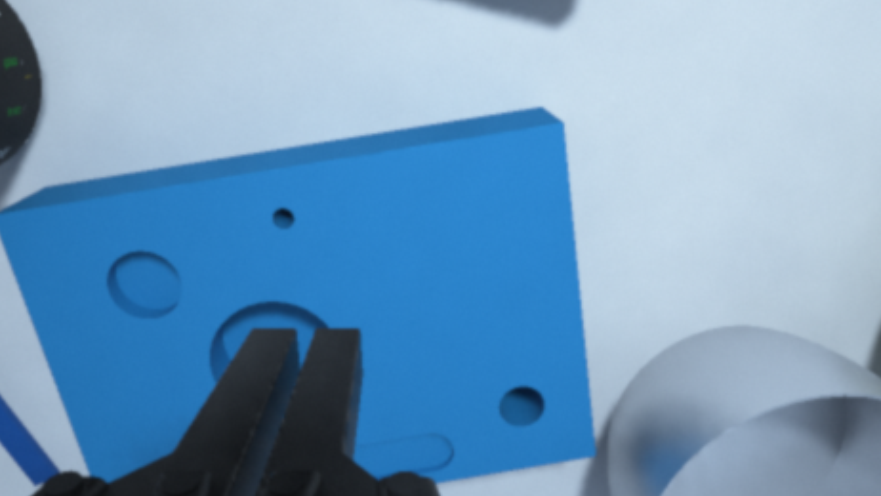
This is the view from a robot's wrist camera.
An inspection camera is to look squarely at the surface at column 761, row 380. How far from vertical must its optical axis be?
Approx. 89°
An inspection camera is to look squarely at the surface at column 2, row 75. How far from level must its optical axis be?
Approx. 0°
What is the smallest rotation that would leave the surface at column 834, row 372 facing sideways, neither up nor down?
Approx. 1°
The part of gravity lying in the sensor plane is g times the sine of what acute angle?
Approx. 19°
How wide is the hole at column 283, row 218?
Approx. 0.7cm
